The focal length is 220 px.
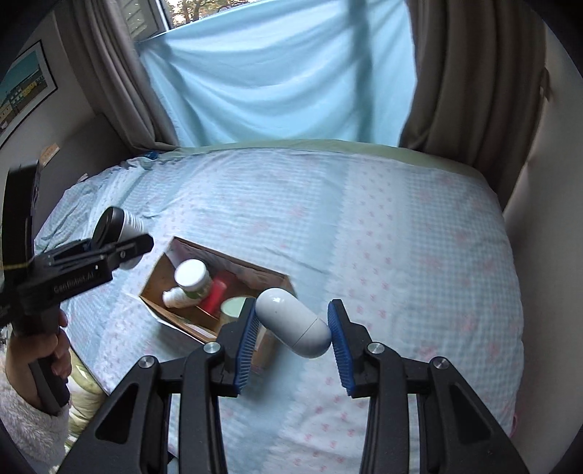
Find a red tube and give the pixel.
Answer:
(215, 296)

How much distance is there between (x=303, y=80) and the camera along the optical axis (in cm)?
69.8

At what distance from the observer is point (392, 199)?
515mm

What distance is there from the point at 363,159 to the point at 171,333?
0.70 metres

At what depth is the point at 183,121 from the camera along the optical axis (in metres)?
1.02

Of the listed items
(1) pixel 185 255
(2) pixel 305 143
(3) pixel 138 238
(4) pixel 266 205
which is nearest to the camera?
(3) pixel 138 238

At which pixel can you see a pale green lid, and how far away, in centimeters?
[234,309], 37.3 centimeters

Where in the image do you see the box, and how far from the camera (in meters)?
(164, 314), 0.363 meters

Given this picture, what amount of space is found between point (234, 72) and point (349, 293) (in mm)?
972

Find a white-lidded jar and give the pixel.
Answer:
(192, 276)

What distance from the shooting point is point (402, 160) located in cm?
57.9

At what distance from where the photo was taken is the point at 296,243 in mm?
505

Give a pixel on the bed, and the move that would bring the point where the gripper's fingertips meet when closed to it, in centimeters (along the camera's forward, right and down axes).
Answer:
[401, 237], offset (32.8, 24.7, -6.3)

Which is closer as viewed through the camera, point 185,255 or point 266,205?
point 185,255

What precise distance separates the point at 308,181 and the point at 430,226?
34.6 centimetres

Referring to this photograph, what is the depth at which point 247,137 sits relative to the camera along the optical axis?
101.9cm

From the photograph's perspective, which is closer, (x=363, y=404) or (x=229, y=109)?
(x=363, y=404)

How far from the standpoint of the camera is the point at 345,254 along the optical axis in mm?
466

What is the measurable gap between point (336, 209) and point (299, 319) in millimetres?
470

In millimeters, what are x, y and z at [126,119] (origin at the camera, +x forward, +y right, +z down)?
(743, -831, -658)

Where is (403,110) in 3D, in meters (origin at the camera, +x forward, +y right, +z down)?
(0.673, 0.445, -0.552)

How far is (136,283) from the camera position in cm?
53.3

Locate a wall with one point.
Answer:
(540, 190)
